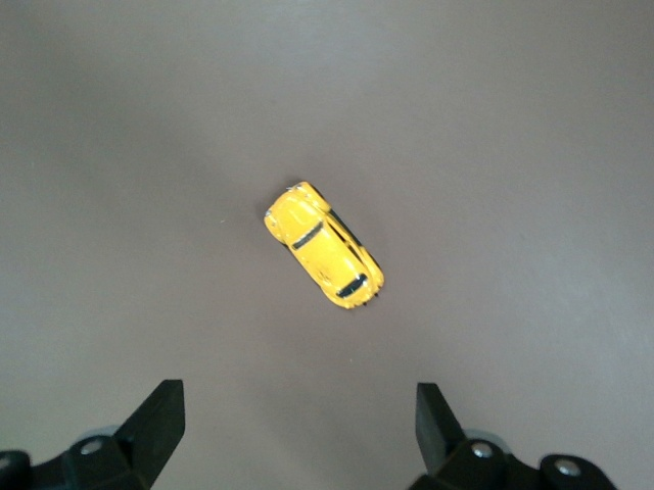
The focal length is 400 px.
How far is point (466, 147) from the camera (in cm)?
29.6
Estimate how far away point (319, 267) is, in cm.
28.4
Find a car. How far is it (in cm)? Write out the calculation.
Location: (323, 248)
Endpoints: (280, 196), (371, 298)
Size in pixels = √((371 - 280)² + (298 - 196)²) = 137 px
Real size ≈ 10.2 cm
Depth = focal length × real size / size in pixels = 400 × 10.2 / 137 = 29.8 cm
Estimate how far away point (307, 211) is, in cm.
28.5
